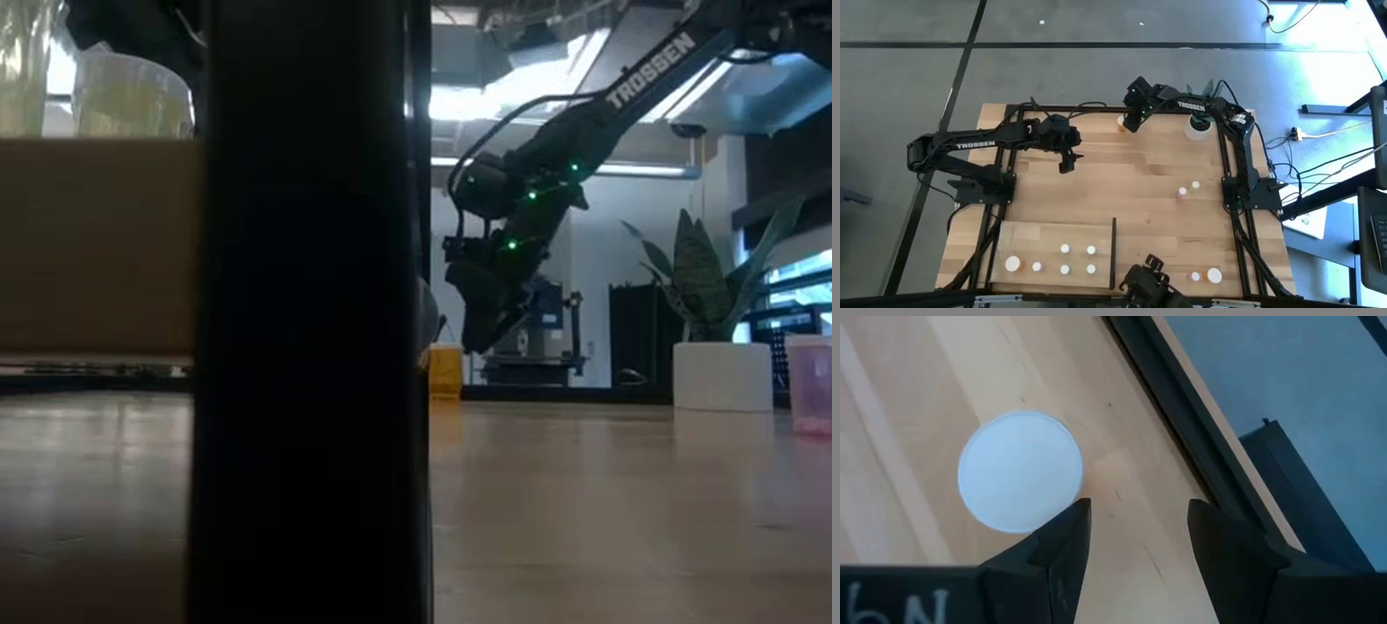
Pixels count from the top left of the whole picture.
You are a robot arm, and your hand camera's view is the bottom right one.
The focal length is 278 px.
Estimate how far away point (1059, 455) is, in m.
0.102
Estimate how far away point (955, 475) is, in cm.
16.4
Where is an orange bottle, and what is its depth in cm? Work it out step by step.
Position in the image: (1020, 471)
Edges: (966, 507), (1071, 433)
Size in the image = √((1071 - 966)² + (507 - 433)²) = 128 px
Physical size ≈ 4.6 cm
Distance from the camera = focal length × physical size / size in the image = 278 × 4.6 / 128 = 10.0 cm
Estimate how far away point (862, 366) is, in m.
0.171
